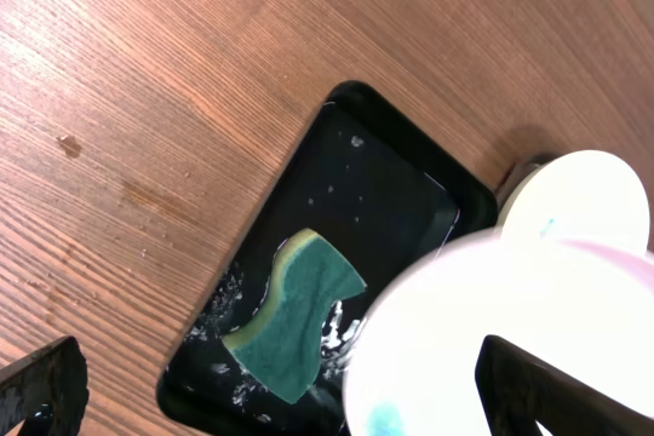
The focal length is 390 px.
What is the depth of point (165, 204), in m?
0.284
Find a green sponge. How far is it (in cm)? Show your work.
Location: (299, 320)
Edge pixels: (256, 378), (337, 251)
Span in pixels = sqrt((337 - 256)^2 + (378 - 251)^2) = 151 px
Real span: about 12.3 cm
Distance from the camera = focal length * real span / span in pixels = 390 * 12.3 / 151 = 31.8 cm
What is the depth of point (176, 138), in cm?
28.2
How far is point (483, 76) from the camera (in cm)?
36.3
